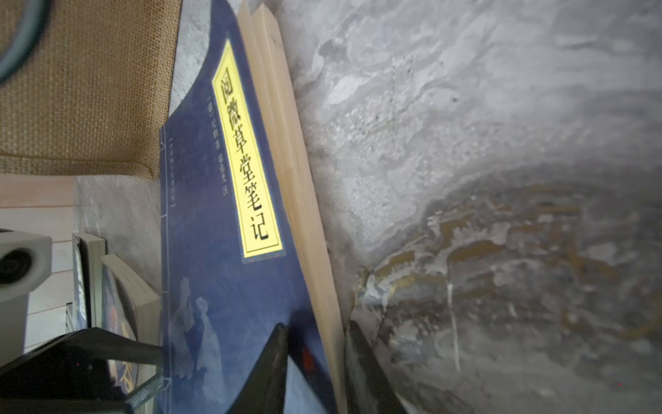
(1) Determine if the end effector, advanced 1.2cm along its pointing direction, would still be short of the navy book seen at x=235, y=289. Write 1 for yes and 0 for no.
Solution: 1
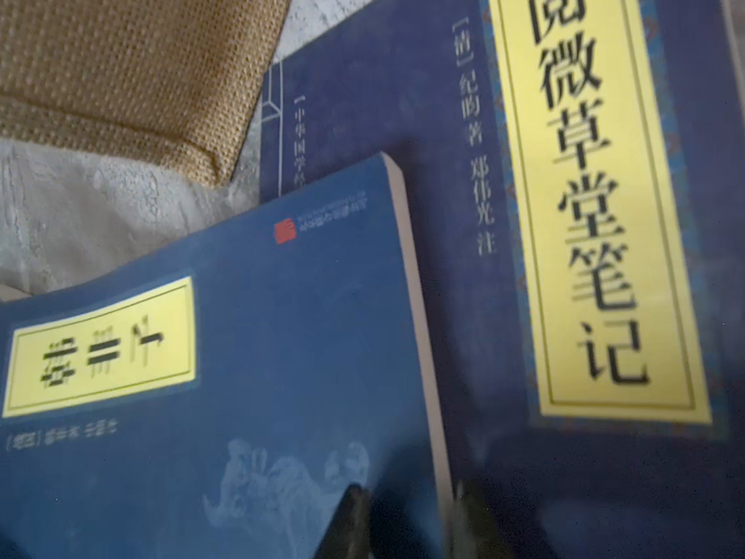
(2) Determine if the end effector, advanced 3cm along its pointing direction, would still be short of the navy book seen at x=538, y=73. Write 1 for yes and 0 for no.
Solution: 1
